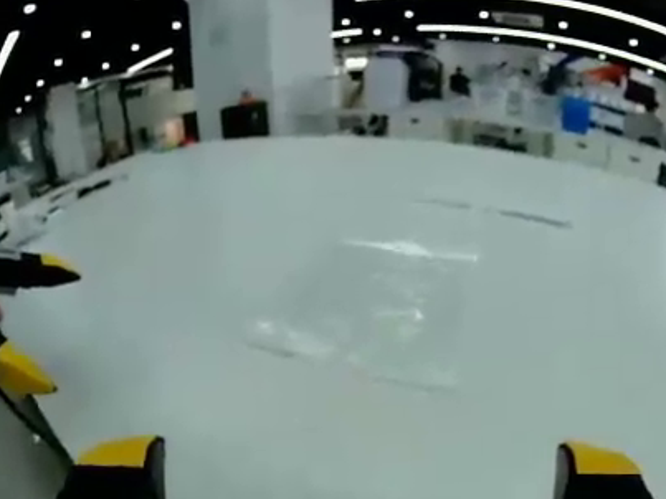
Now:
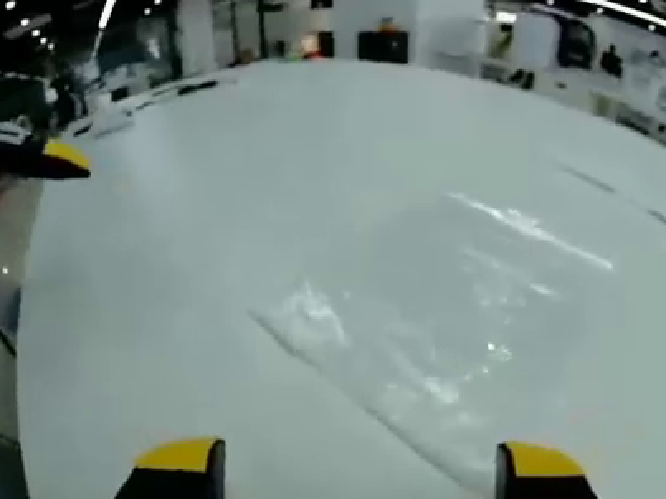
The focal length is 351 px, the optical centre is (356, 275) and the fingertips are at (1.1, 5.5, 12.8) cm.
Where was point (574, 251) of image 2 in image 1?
[447, 257]
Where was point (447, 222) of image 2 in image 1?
[346, 262]
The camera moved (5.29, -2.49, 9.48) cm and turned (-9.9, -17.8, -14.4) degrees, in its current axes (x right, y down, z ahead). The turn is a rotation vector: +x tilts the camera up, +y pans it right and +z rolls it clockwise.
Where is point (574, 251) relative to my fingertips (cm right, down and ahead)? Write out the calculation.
Same point in image 1: (447, 257)
Lens distortion: too large to triangulate
Depth ~ 24.4 cm
Right of the camera ~ 17.6 cm
Down from the camera ~ -1.9 cm
Offset = (right, down, depth) - fingertips = (17.6, -1.9, 24.4) - (1.1, 5.5, 12.8) = (16.5, -7.4, 11.6) cm
Would the fingertips close on that exact spot? no
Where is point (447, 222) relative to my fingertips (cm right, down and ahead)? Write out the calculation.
Same point in image 1: (346, 262)
Lens distortion: too large to triangulate
Depth ~ 27.3 cm
Right of the camera ~ 7.3 cm
Down from the camera ~ -4.3 cm
Offset = (right, down, depth) - fingertips = (7.3, -4.3, 27.3) - (1.1, 5.5, 12.8) = (6.2, -9.8, 14.5) cm
Would the fingertips close on that exact spot? no
